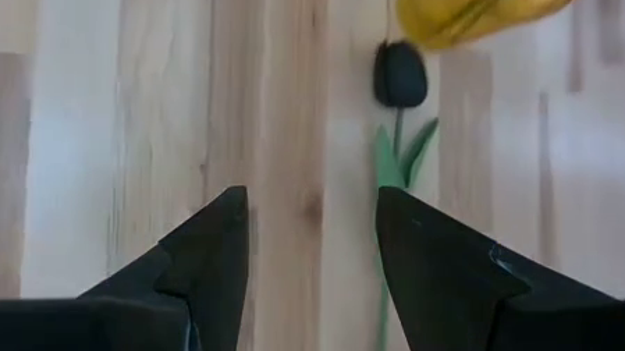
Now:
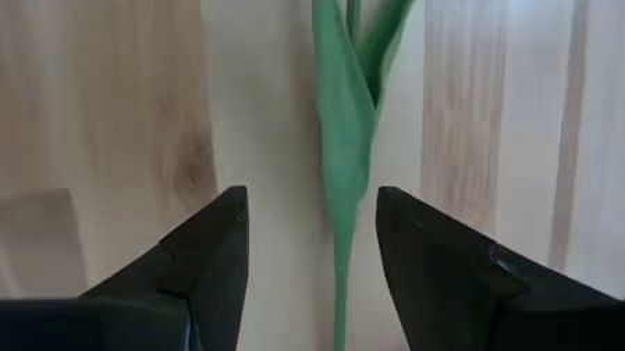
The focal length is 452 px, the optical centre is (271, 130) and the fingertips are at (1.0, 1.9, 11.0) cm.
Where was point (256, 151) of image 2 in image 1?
[344, 209]
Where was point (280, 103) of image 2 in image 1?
[360, 185]
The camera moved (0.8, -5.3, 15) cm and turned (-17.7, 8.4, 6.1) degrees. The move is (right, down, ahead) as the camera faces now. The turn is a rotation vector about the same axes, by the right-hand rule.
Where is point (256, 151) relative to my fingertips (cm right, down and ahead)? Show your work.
In image 1: (344, 209)
Lens distortion: small
With the camera's turn undone = (344, 209) rotated by (17.7, -8.4, -6.1) degrees = (277, 64)
Shift in y = 64 - 151 = -87 px
Pixels from centre = 64 - 130 = -66 px
Depth = (focal length * move down - pixels from centre * move ahead) / shift = (452 * (-5.3) - (-66) * 15) / (-87) = (-2395.6 - (-990)) / (-87) = -1405.6 / (-87) = 16.2 cm
Right of the camera = (x - centre x) * depth / focal length = (256 - 271) * 16.2 / 452 = -0.5 cm
Down from the camera = (y - centre y) * depth / focal length = (151 - 130) * 16.2 / 452 = 0.8 cm
From the fingertips = (right, down, depth) - fingertips = (-0.5, 0.8, 16.2) - (1.0, 1.9, 11.0) = (-1.5, -1.1, 5.2) cm
Would the fingertips close on that exact spot? no
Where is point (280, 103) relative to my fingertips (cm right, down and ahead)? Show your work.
In image 1: (360, 185)
Lens distortion: small
With the camera's turn undone = (360, 185) rotated by (17.7, -8.4, -6.1) degrees = (291, 38)
Shift in y = 38 - 103 = -65 px
Pixels from centre = 38 - 130 = -92 px
Depth = (focal length * move down - pixels from centre * move ahead) / shift = (452 * (-5.3) - (-92) * 15) / (-65) = (-2395.6 - (-1380)) / (-65) = -1015.6 / (-65) = 15.6 cm
Right of the camera = (x - centre x) * depth / focal length = (280 - 271) * 15.6 / 452 = 0.3 cm
Down from the camera = (y - centre y) * depth / focal length = (103 - 130) * 15.6 / 452 = -0.9 cm
From the fingertips = (right, down, depth) - fingertips = (0.3, -0.9, 15.6) - (1.0, 1.9, 11.0) = (-0.7, -2.8, 4.6) cm
Would the fingertips close on that exact spot? no
